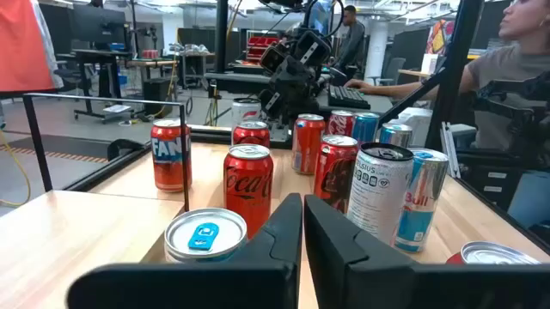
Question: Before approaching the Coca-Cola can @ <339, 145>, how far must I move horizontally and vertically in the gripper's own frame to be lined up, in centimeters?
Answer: right: 7.9 cm, then down: 6.9 cm

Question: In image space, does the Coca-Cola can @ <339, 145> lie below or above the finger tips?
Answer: above

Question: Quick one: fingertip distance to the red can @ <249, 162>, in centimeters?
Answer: around 23.3 cm

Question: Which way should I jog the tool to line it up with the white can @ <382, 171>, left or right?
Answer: right

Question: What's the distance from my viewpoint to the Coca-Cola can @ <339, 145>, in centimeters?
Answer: around 41.1 cm

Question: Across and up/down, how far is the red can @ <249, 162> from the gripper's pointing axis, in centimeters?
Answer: left: 4.5 cm, then down: 6.6 cm

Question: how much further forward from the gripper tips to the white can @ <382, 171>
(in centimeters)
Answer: around 15.3 cm

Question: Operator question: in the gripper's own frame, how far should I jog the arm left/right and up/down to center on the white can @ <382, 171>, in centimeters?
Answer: right: 9.2 cm, then down: 5.0 cm

